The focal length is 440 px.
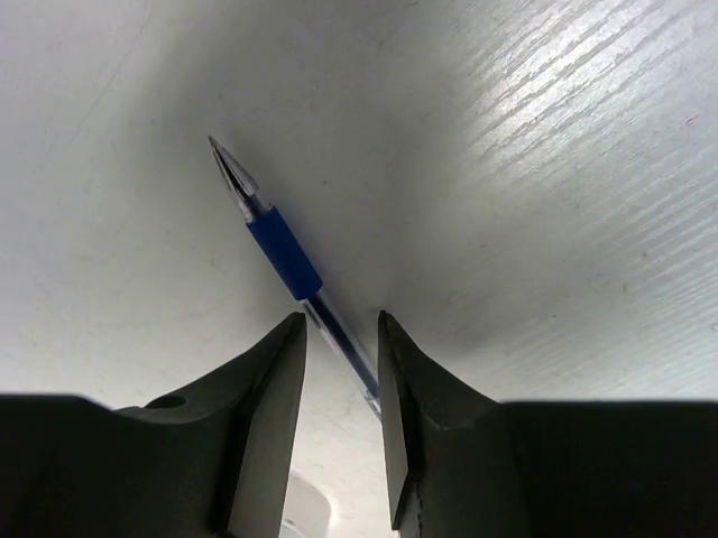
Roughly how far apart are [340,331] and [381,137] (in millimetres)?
67

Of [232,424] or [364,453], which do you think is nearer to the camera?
[232,424]

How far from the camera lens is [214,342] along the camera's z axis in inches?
6.58

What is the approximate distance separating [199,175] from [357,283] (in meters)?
0.059

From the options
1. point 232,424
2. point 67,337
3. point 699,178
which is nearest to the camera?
point 232,424

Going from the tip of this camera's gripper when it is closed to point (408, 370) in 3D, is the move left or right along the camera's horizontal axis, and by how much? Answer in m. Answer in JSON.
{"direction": "right", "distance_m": 0.017}

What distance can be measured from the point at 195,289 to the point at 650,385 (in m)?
0.158

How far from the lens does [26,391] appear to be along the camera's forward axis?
0.205 metres

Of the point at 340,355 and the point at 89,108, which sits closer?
the point at 89,108

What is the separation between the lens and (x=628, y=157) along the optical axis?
0.110 meters

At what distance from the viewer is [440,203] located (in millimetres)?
124

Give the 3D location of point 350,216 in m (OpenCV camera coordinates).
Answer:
(-0.003, -0.017, 0.131)

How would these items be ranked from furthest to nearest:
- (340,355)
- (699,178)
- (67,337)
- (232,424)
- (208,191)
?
(67,337) > (340,355) > (208,191) > (699,178) > (232,424)

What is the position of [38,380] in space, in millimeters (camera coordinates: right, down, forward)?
(-147, 48, 199)

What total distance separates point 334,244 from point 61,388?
15.6cm

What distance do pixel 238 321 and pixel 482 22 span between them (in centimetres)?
12.0

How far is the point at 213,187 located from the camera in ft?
0.438

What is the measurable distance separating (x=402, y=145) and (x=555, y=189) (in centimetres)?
4.3

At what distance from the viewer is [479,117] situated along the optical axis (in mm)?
111

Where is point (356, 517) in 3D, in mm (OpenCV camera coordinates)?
(-2, 118, 213)

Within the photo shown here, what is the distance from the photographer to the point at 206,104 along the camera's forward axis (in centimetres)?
12.1

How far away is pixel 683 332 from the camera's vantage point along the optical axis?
133 millimetres

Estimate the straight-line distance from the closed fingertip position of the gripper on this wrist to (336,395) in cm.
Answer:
3.7

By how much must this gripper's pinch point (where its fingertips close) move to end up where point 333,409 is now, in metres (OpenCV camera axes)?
(-0.004, 0.037, 0.026)

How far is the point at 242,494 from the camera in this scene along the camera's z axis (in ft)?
0.236

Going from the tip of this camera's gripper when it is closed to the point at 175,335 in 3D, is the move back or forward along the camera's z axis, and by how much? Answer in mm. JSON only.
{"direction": "forward", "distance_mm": 20}
